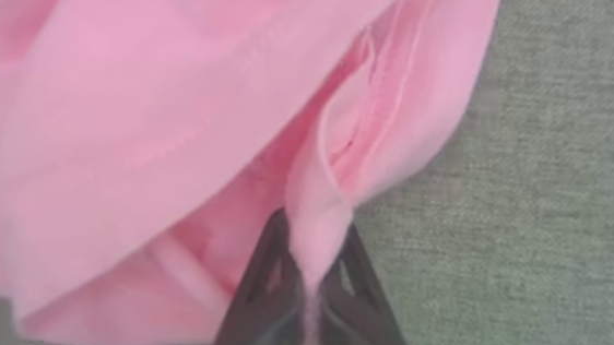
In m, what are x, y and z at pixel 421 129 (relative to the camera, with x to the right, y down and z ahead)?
(0.021, -0.008, 0.101)

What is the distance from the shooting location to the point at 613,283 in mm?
101

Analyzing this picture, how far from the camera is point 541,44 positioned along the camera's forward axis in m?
0.106

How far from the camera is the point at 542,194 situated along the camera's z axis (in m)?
0.104

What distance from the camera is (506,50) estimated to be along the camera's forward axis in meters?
0.107

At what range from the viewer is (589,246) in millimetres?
102

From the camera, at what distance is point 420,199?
10.8 centimetres

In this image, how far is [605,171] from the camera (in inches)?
4.04

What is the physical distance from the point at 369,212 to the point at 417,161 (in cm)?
1.5

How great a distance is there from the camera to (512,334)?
104mm

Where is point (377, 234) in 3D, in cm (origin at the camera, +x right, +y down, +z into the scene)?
(1.4, 1.3, 11.0)

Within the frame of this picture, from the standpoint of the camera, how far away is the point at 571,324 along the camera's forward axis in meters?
0.102

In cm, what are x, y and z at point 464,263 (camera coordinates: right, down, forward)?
(3.1, 1.8, 10.7)
